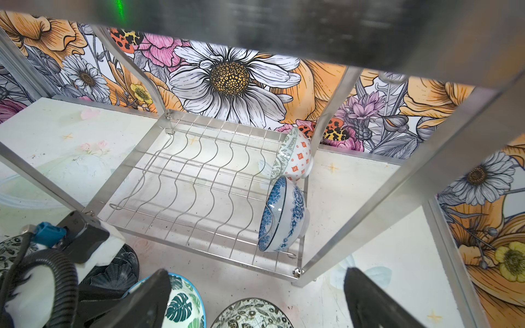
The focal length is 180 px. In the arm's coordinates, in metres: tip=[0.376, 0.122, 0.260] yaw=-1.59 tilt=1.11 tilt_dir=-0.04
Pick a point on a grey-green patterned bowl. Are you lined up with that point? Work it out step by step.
Grey-green patterned bowl: pixel (252, 312)
Spot straight below the gripper: (250, 305)
Error right in the picture ~ 0.003 m
Error up in the picture ~ -0.007 m
Picture right, in the arm's axes = (cos(yaw), sin(yaw)) = (cos(-1.59), sin(-1.59)) = (-0.019, -1.000)
Picture up, in the arm's axes = (-sin(yaw), cos(yaw)) = (1.000, -0.019)
Move = error right * picture right + error up * picture up = 0.003 * (-0.019, -1.000) + (-0.007) * (1.000, -0.019) = (-0.007, -0.003) m
Target = tip + move = (0.376, 0.122) + (-0.007, -0.003) = (0.369, 0.119) m
Length of the move = sqrt((-0.007)**2 + (-0.003)**2) = 0.008 m
Lined up (within 0.02 m)? 0.008 < 0.02, so yes
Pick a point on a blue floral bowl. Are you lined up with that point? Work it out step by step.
Blue floral bowl: pixel (285, 221)
Spot straight below the gripper: (250, 305)
Error right in the picture ~ 0.044 m
Error up in the picture ~ 0.083 m
Picture right, in the arm's axes = (cos(yaw), sin(yaw)) = (cos(-1.59), sin(-1.59)) = (-0.019, -1.000)
Picture up, in the arm's axes = (-sin(yaw), cos(yaw)) = (1.000, -0.019)
Move = error right * picture right + error up * picture up = 0.044 * (-0.019, -1.000) + 0.083 * (1.000, -0.019) = (0.082, -0.046) m
Target = tip + move = (0.376, 0.122) + (0.082, -0.046) = (0.458, 0.076) m
Length of the move = sqrt(0.082**2 + (-0.046)**2) = 0.094 m
Lined up (within 0.02 m)? 0.094 >= 0.02, so no
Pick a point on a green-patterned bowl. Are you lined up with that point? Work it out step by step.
Green-patterned bowl: pixel (184, 315)
Spot straight below the gripper: (250, 305)
Error right in the picture ~ -0.093 m
Error up in the picture ~ -0.008 m
Picture right, in the arm's axes = (cos(yaw), sin(yaw)) = (cos(-1.59), sin(-1.59)) = (-0.019, -1.000)
Picture up, in the arm's axes = (-sin(yaw), cos(yaw)) = (1.000, -0.019)
Move = error right * picture right + error up * picture up = -0.093 * (-0.019, -1.000) + (-0.008) * (1.000, -0.019) = (-0.006, 0.093) m
Target = tip + move = (0.376, 0.122) + (-0.006, 0.093) = (0.370, 0.215) m
Length of the move = sqrt((-0.006)**2 + 0.093**2) = 0.093 m
Lined up (within 0.02 m)? 0.093 >= 0.02, so no
